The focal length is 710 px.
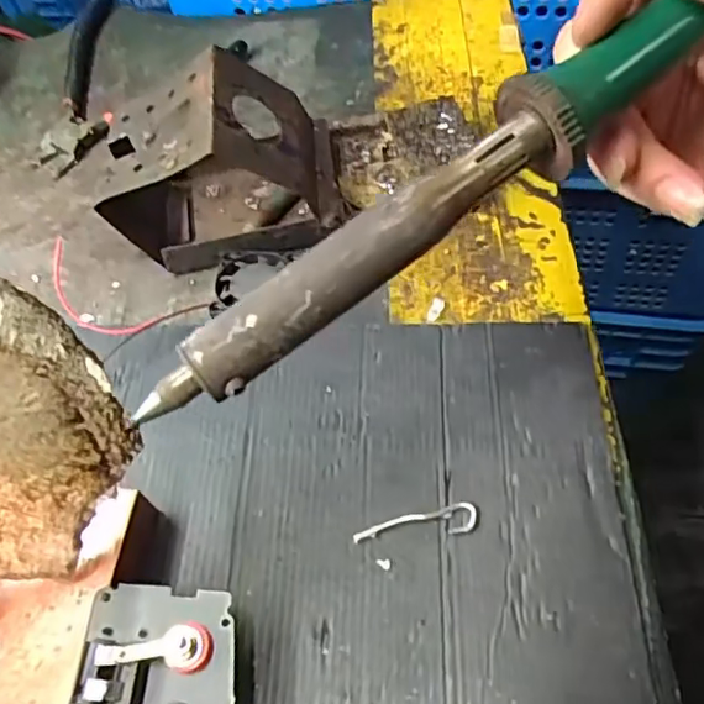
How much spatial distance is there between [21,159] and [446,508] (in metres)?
0.336

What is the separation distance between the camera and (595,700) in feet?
0.765

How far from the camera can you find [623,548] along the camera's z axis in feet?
0.857

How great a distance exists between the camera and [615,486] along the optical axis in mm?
274

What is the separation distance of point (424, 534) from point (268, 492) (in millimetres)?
66

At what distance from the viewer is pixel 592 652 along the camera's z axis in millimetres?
242

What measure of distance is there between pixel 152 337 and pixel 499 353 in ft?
0.535

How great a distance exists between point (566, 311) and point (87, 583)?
22.8 cm

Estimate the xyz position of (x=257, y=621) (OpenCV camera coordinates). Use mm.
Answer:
(-35, 100, 262)

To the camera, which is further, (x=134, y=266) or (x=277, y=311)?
(x=134, y=266)

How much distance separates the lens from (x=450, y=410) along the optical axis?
29.9 centimetres

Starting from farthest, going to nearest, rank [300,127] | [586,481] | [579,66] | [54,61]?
[54,61] > [300,127] > [586,481] > [579,66]

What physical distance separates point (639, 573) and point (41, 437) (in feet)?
0.698

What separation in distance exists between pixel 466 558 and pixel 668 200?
0.495 feet

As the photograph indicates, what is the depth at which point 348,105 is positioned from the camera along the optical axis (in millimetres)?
431

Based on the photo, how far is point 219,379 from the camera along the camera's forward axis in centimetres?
19.0

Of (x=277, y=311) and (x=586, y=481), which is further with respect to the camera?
(x=586, y=481)

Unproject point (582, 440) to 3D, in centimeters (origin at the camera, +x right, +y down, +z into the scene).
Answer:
(9.2, 3.5, 28.4)

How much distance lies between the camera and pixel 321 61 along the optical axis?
18.00 inches

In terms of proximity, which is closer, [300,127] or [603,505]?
[603,505]

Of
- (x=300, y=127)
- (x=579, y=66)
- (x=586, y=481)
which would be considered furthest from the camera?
(x=300, y=127)

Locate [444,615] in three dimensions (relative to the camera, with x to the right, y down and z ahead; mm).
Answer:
(33, 94, 254)

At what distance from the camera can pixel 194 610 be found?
0.244 meters
